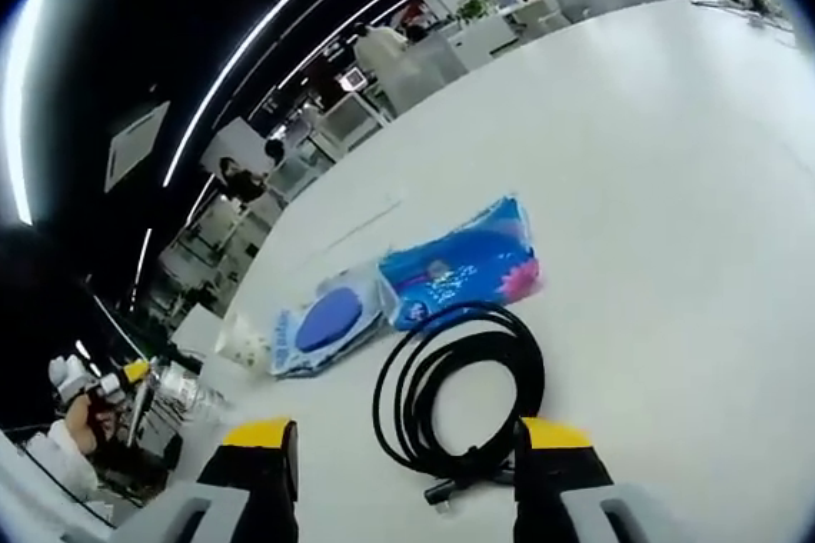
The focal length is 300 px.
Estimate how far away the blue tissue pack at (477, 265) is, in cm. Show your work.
Real size ≈ 13.4 cm
Endpoints: (384, 311), (531, 239)
Size in the image = √((531 − 384)² + (311 − 239)²) = 164 px
Depth = focal length × real size ÷ size in the image = 300 × 13.4 ÷ 164 = 24.5 cm
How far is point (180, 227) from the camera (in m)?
4.632
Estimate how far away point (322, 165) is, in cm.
317.6
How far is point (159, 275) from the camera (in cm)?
451.0
